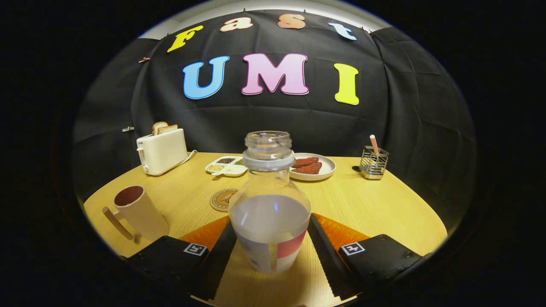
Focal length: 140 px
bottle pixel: [269, 213]
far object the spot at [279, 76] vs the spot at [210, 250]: spot at [279, 76]
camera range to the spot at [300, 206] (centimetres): 10
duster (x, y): not in view
